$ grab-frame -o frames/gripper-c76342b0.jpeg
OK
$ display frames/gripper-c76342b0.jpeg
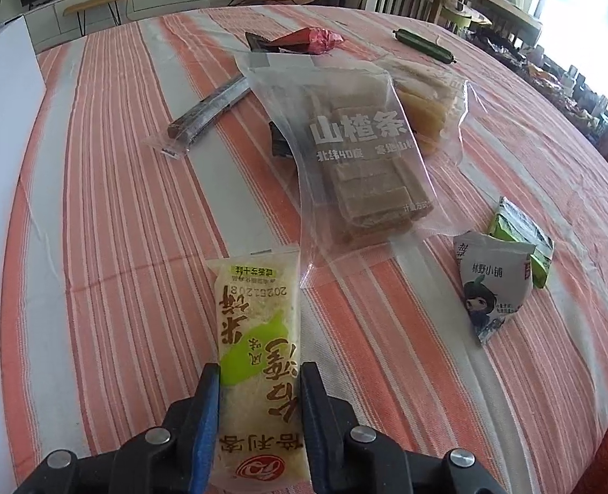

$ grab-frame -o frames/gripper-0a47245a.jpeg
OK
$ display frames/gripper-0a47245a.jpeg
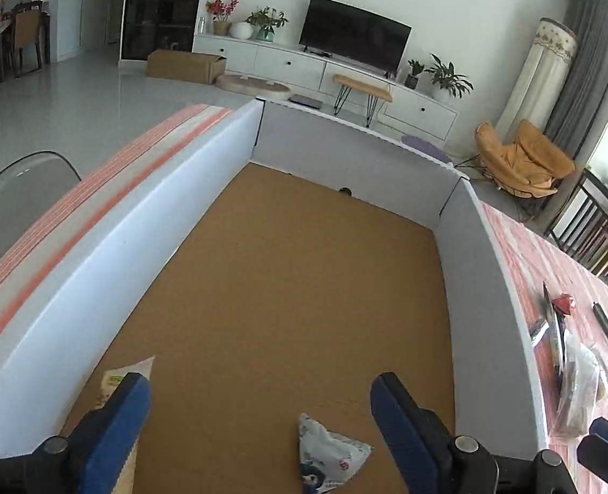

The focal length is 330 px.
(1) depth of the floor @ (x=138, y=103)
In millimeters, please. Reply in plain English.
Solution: It's 1972 mm away.
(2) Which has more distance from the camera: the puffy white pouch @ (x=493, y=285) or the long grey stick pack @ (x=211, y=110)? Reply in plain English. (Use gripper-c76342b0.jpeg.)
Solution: The long grey stick pack, I'd say.
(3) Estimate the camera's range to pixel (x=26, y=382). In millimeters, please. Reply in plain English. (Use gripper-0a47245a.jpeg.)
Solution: 105 mm or so.
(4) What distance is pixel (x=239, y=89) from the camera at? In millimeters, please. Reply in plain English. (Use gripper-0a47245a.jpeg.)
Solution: 2343 mm or so.
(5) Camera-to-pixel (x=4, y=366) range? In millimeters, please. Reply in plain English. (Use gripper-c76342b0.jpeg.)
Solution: It's about 100 mm away.
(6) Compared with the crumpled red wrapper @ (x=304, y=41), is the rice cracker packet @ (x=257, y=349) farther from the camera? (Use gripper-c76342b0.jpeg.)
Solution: No.
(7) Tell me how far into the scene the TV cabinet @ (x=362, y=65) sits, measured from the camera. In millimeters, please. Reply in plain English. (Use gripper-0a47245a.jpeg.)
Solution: About 2511 mm.
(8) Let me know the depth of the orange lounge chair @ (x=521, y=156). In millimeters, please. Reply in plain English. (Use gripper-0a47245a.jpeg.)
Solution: The camera is 2002 mm from the orange lounge chair @ (x=521, y=156).
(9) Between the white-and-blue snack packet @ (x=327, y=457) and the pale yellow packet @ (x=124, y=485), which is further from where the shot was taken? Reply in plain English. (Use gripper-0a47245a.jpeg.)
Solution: The white-and-blue snack packet, I'd say.
